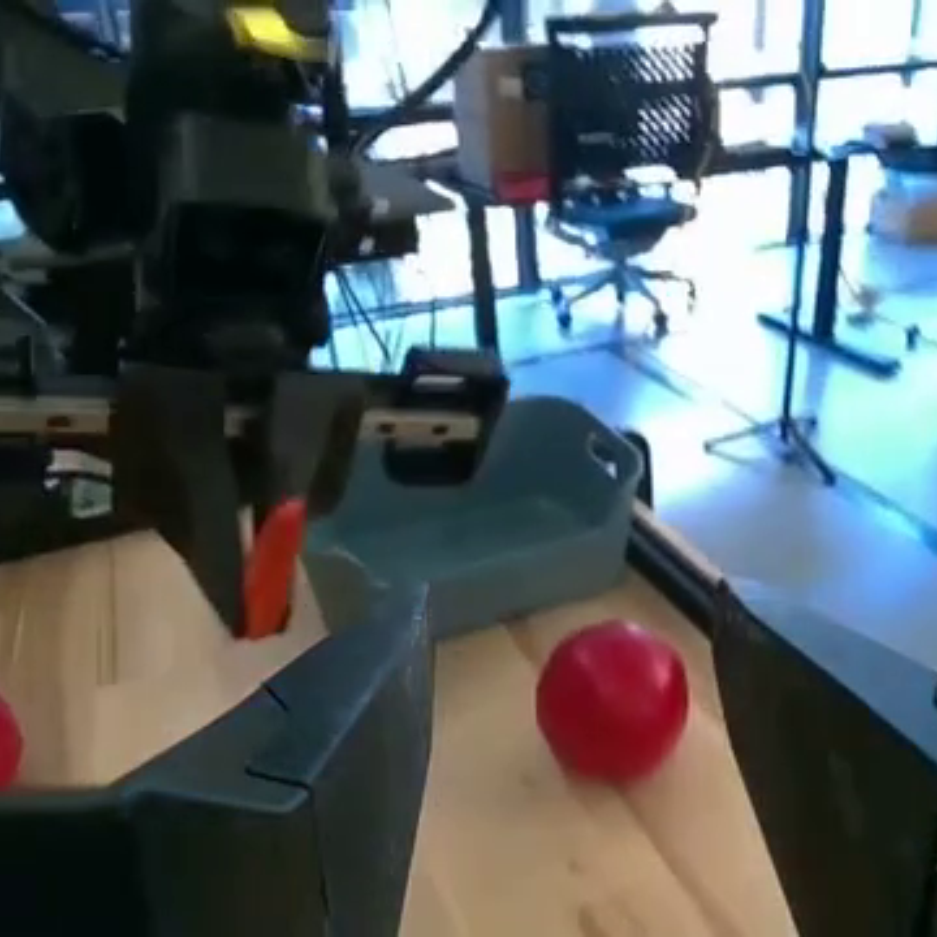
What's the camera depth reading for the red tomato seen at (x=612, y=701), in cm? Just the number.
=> 36.2
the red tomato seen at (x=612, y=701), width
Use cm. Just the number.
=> 6.5
